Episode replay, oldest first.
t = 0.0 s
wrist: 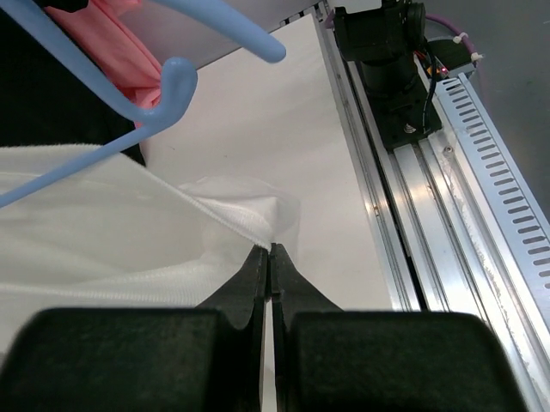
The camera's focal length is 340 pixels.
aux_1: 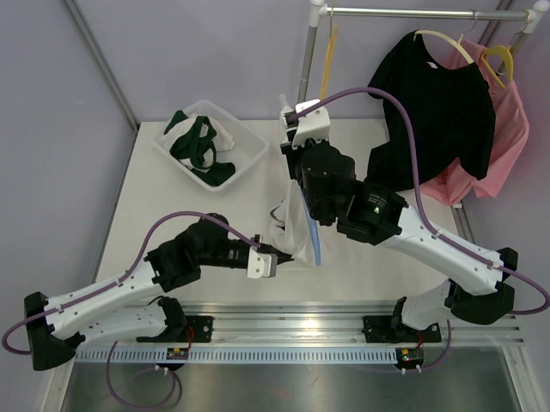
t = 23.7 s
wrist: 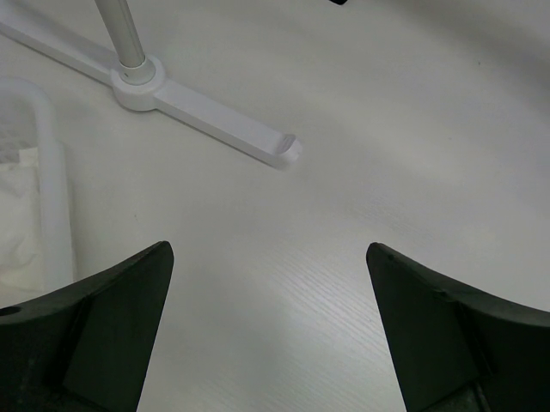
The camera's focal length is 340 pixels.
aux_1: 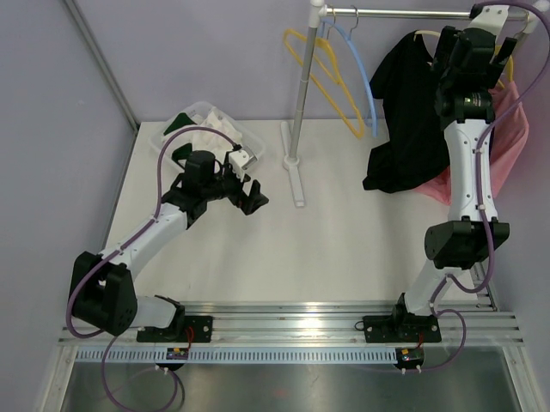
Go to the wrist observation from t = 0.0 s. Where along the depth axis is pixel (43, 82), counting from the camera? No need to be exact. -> 50 cm
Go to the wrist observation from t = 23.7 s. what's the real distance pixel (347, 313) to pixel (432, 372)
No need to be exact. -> 23 cm
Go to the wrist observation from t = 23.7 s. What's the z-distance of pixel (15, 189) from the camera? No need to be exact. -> 24 cm
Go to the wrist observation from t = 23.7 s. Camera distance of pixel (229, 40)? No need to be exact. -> 40 cm
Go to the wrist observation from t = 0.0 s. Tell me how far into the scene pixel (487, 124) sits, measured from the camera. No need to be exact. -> 38 cm
